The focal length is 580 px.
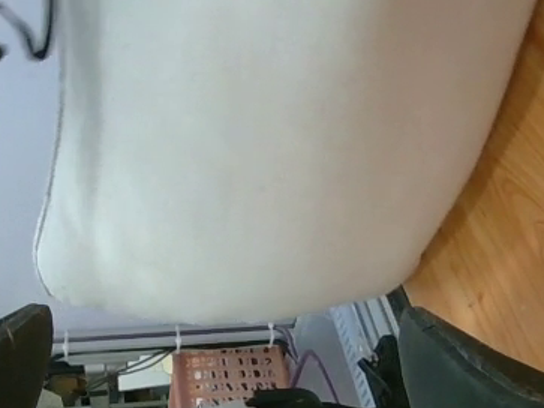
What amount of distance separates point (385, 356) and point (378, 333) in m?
0.039

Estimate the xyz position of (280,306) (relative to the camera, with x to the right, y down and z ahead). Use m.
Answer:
(0.006, 0.074, 0.414)

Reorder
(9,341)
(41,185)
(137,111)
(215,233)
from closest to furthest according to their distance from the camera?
(9,341)
(137,111)
(215,233)
(41,185)

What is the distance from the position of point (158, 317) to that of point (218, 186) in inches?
5.13

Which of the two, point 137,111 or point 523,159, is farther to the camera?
point 523,159

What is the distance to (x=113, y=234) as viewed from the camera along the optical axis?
365 mm

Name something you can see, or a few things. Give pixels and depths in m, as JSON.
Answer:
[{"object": "pillow", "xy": [269, 84], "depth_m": 0.311}]

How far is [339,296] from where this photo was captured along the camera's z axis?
423mm

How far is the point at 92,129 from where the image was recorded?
1.090 ft

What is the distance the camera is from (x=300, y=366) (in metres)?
0.818

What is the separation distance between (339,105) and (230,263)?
123mm

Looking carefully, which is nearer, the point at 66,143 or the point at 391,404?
the point at 66,143

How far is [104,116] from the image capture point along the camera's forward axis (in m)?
0.324

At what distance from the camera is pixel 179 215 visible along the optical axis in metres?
0.350

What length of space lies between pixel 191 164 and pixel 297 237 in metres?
0.085

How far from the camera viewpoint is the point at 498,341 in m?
0.401

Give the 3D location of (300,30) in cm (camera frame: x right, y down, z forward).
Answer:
(1.4, -8.6, 29.7)

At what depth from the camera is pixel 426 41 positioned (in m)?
0.323
